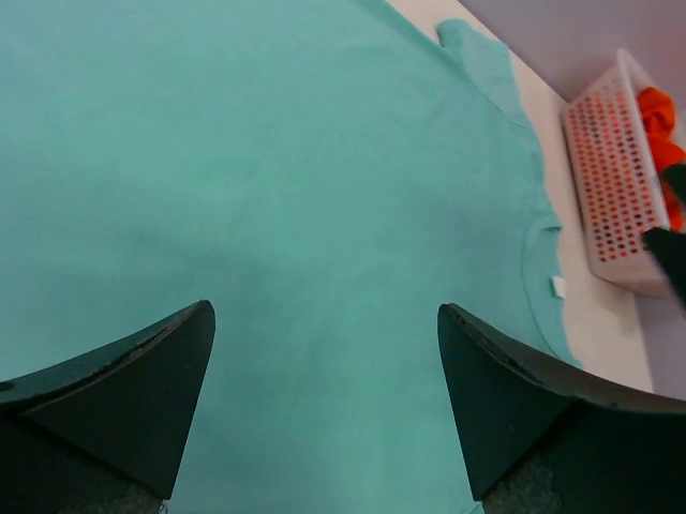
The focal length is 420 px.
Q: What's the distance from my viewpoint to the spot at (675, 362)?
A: 26.0 in
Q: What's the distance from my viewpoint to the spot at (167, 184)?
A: 9.2 in
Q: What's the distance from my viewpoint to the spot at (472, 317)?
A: 4.9 in
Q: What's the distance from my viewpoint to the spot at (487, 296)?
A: 15.9 in
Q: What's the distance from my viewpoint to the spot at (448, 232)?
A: 15.3 in
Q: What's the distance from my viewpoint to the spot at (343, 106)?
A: 13.4 in
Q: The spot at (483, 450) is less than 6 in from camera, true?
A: yes
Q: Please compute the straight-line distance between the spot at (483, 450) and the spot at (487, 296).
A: 12.6 in
